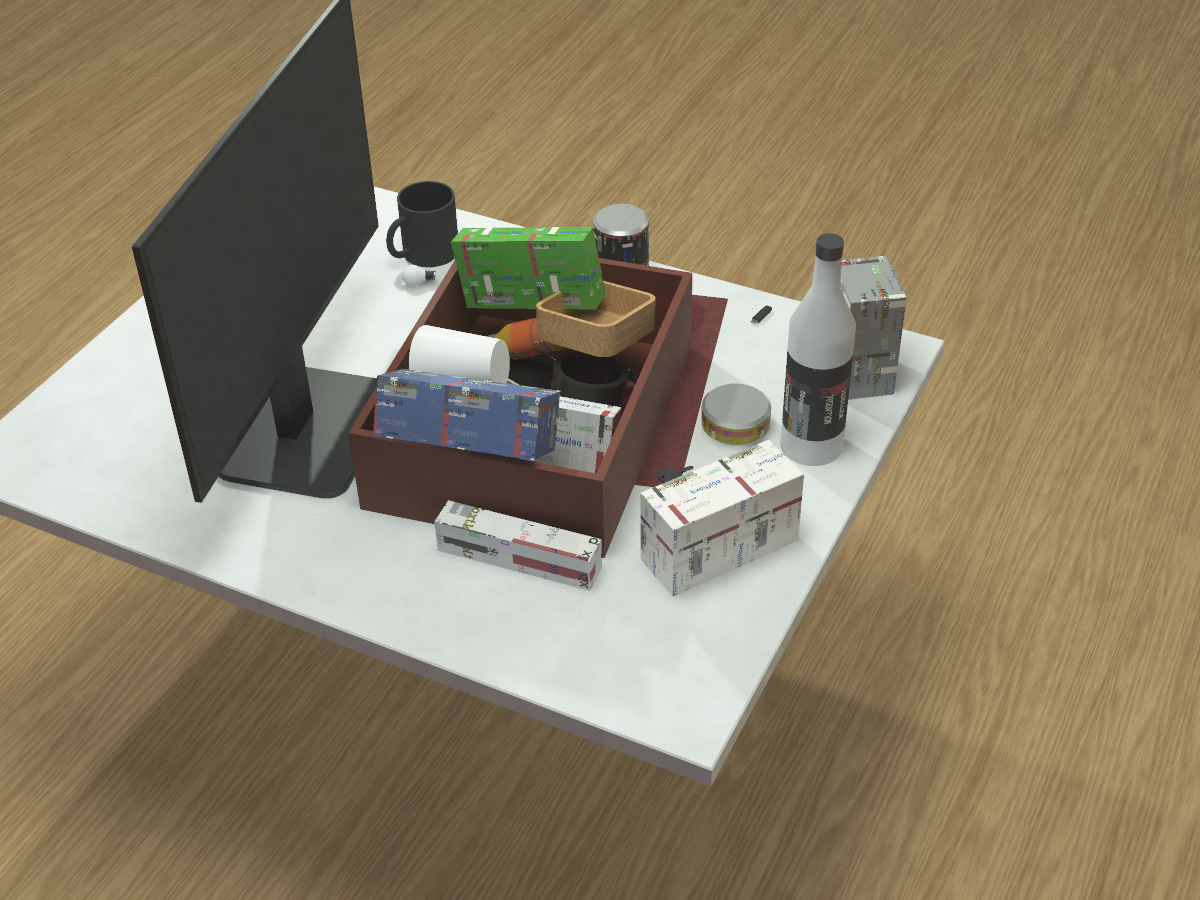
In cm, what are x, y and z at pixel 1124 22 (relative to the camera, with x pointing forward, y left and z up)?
(412.6, -130.1, 106.1)

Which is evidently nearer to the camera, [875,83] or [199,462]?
[199,462]

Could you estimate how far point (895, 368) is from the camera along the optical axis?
6.791 feet

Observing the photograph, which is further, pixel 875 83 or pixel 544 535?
pixel 875 83

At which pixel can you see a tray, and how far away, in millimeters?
(598, 324), 1973 millimeters

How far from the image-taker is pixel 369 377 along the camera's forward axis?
2127 millimetres

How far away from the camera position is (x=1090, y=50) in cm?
402.4

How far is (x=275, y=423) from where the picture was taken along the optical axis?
2.030 meters

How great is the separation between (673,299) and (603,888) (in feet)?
2.735

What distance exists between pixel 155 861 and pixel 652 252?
1639 mm

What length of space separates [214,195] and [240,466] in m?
0.418

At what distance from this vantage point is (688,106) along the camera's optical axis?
3860 millimetres

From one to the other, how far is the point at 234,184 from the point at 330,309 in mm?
523

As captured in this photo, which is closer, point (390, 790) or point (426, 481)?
point (426, 481)

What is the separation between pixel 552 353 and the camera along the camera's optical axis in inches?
85.35

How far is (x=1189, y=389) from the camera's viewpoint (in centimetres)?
307.3

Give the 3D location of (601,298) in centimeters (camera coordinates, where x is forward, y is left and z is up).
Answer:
(206.9, -0.2, 18.8)

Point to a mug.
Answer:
(425, 224)

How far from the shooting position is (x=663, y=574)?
1.846 metres
